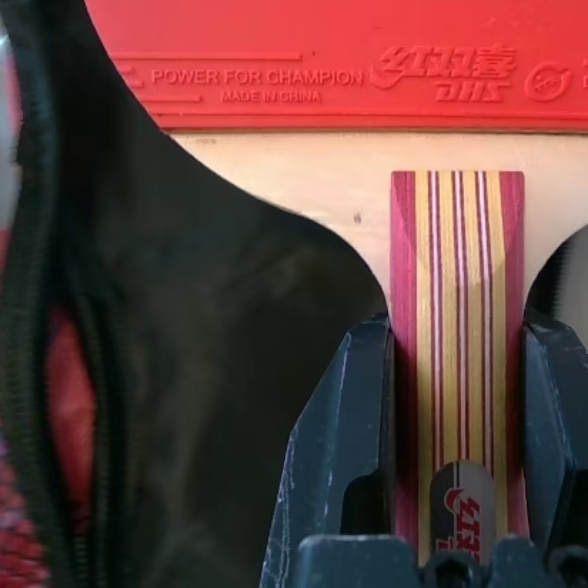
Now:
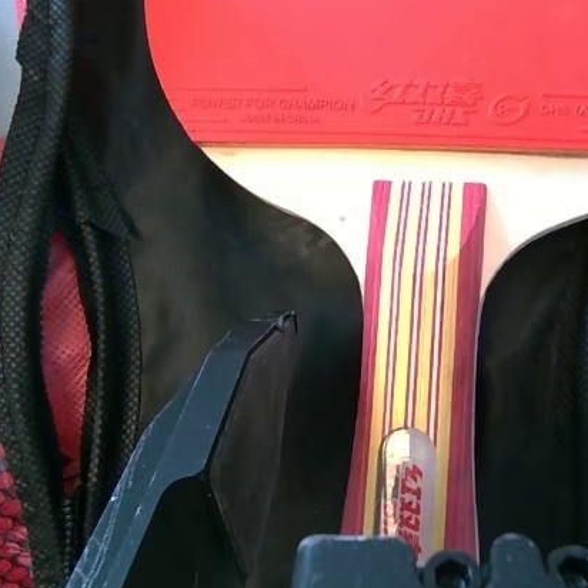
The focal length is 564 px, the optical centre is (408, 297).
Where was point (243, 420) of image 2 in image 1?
on the gripper
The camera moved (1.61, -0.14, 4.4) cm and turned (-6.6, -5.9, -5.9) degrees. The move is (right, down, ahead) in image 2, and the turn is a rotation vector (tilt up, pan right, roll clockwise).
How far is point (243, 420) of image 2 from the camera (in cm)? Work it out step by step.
Match in image 1: it moves with the camera, so can't triangulate
Estimated depth: about 8.9 cm
